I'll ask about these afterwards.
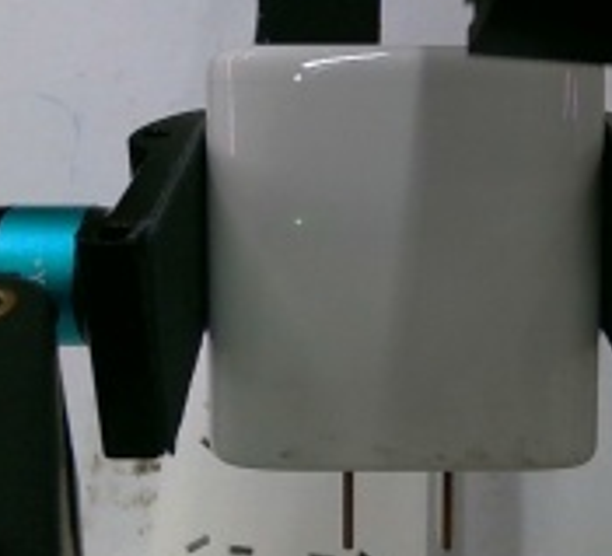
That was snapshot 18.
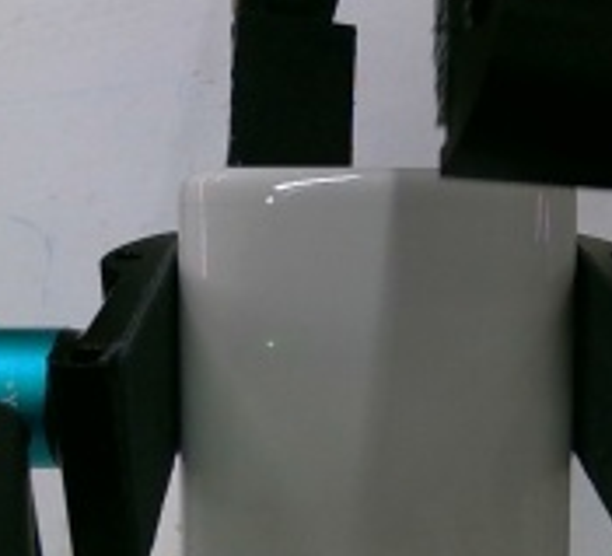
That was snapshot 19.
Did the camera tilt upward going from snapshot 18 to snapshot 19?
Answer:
yes
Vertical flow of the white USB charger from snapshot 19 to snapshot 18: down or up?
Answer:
up
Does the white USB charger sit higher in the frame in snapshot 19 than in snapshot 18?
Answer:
no
